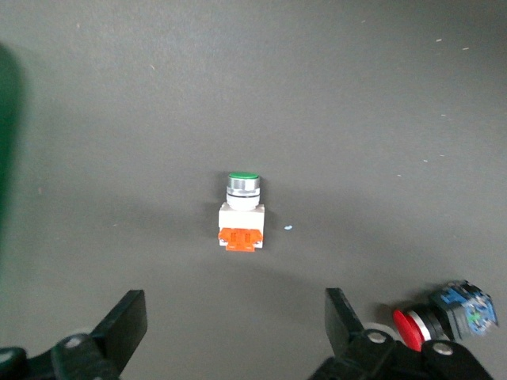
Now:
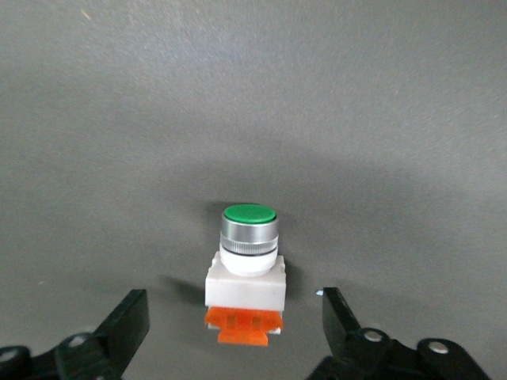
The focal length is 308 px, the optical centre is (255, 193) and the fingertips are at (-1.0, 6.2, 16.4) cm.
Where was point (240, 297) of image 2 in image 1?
[238, 221]
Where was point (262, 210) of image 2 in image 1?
[251, 174]
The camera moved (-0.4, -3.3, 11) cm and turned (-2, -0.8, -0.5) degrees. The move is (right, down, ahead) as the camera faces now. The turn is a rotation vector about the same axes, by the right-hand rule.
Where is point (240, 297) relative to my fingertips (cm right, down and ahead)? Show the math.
Same point in image 1: (238, 221)
Lens distortion: small
Corrected for the turn = (238, 221) rotated by (2, 0.8, 0.5) degrees = (242, 210)
Shift in y = 210 - 297 = -87 px
Pixels from centre = 210 - 193 = 17 px
Depth = (focal length · move down - pixels from centre · move ahead) / shift = (308 · (-3.3) - 17 · 11) / (-87) = (-1016.4 - 187) / (-87) = -1203.4 / (-87) = 13.8 cm
Right of the camera = (x - centre x) · depth / focal length = (240 - 255) · 13.8 / 308 = -0.7 cm
Down from the camera = (y - centre y) · depth / focal length = (297 - 193) · 13.8 / 308 = 4.7 cm
From the fingertips = (right, down, depth) - fingertips = (-0.7, 4.7, 13.8) - (-1.0, 6.2, 16.4) = (0.3, -1.5, -2.6) cm
Between the fingers? maybe
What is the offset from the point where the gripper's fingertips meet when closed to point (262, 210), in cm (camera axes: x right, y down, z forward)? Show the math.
Same point in image 1: (251, 174)
Lens distortion: small
Corrected for the turn = (251, 174) rotated by (2, 0.8, 0.5) degrees = (256, 163)
Shift in y = 163 - 210 = -47 px
Pixels from centre = 163 - 193 = -30 px
Depth = (focal length · move down - pixels from centre · move ahead) / shift = (308 · (-3.3) - (-30) · 11) / (-47) = (-1016.4 - (-330)) / (-47) = -686.4 / (-47) = 14.6 cm
Right of the camera = (x - centre x) · depth / focal length = (262 - 255) · 14.6 / 308 = 0.3 cm
Down from the camera = (y - centre y) · depth / focal length = (210 - 193) · 14.6 / 308 = 0.8 cm
From the fingertips = (right, down, depth) - fingertips = (0.3, 0.8, 14.6) - (-1.0, 6.2, 16.4) = (1.3, -5.4, -1.8) cm
Between the fingers? no
